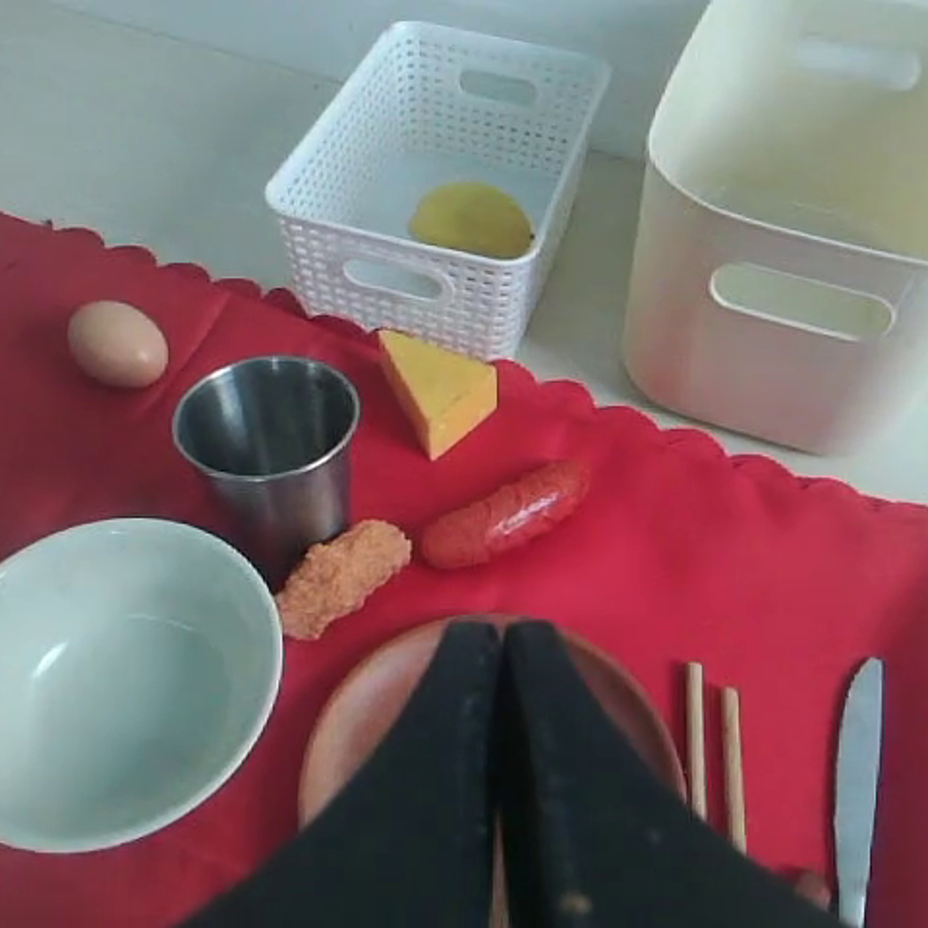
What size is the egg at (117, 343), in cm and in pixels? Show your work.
Real size ~ 4.5 cm
Edges: (117, 302), (117, 385)
Size in pixels = 385 - 302 = 83 px
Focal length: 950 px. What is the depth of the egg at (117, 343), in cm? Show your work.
Depth = focal length * real size / size in pixels = 950 * 4.5 / 83 = 51.5 cm
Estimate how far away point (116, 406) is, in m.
0.505
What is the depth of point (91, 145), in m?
0.671
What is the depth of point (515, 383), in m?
0.530
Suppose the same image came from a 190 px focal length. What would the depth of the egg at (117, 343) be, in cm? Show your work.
Depth = focal length * real size / size in pixels = 190 * 4.5 / 83 = 10.3 cm
